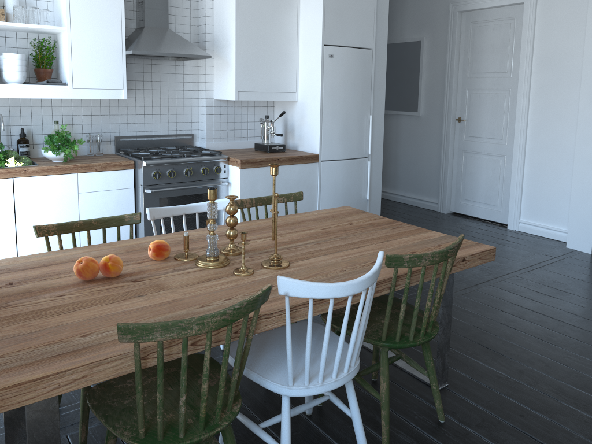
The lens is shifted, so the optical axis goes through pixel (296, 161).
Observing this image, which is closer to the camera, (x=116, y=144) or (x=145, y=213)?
(x=145, y=213)

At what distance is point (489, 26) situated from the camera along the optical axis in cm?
556

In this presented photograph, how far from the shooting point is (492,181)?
5.65 metres

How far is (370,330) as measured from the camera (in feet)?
6.83

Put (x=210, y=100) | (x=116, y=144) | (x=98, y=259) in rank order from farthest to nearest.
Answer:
(x=210, y=100) → (x=116, y=144) → (x=98, y=259)

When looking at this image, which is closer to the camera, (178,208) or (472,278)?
(178,208)

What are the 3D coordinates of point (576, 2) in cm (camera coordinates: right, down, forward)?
(262, -149, 477)

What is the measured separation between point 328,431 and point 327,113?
108 inches

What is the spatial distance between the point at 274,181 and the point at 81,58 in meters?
2.30

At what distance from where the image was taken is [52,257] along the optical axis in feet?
6.81

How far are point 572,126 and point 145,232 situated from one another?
400cm

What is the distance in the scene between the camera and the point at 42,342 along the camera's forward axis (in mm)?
1383

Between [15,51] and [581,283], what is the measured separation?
4560 millimetres

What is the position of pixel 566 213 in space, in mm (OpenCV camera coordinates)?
(2641, 504, 4964)

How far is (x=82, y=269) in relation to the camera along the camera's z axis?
1.80 m

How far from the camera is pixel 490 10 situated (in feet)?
18.2

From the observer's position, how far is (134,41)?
12.7ft

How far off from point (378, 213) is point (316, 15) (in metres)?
2.00

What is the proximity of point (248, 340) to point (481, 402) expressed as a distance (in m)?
1.41

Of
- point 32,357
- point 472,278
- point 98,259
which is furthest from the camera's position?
point 472,278

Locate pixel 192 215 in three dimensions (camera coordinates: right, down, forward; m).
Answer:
(-0.81, 0.42, 3.97)

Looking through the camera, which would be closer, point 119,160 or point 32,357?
point 32,357

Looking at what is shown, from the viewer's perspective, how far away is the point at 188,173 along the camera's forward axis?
12.7 feet
